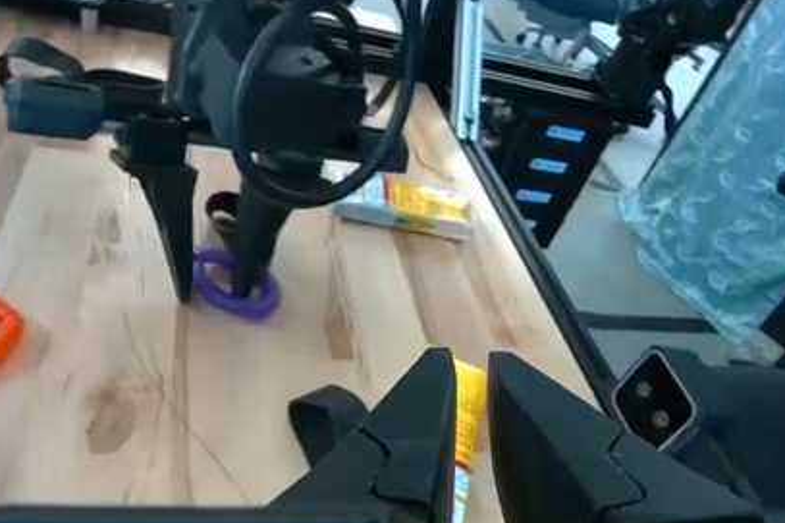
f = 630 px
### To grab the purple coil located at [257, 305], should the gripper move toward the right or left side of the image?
left

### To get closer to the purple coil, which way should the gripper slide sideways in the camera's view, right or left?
left

